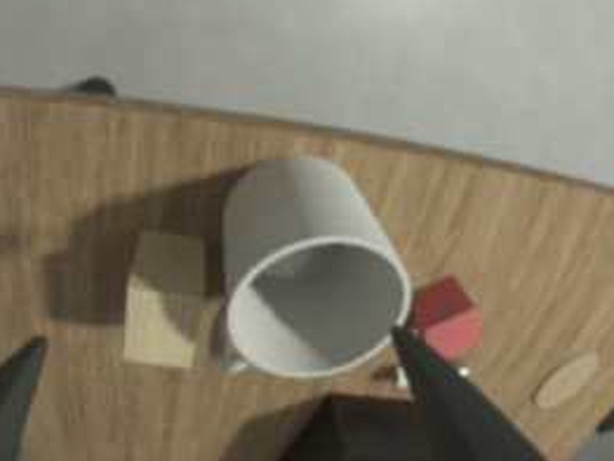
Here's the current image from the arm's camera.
Camera distance of the block at (165, 299), in cm? Return JSON. Answer: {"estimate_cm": 22.2}
What depth would a depth sensor at the camera report for the mug at (304, 288), in cm? Return JSON. Answer: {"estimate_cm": 28.6}
For this image, determine the depth of the coaster at (565, 379). Report lengths in cm. Return JSON. Answer: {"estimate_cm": 44.8}
